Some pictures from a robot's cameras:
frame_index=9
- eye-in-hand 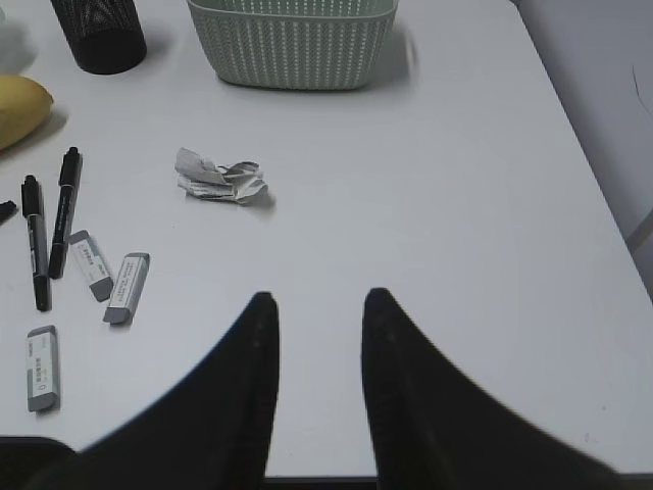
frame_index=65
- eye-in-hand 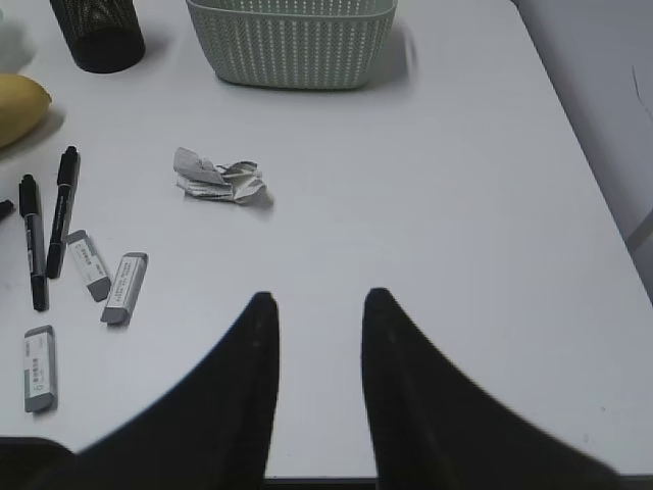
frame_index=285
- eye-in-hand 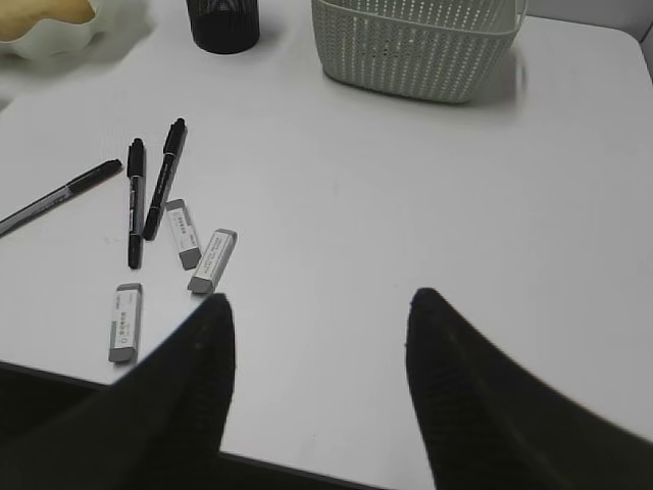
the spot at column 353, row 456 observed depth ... 0.299 m
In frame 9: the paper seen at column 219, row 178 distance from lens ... 0.403 m
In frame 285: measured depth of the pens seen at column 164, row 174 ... 0.418 m
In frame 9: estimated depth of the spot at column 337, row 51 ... 0.459 m
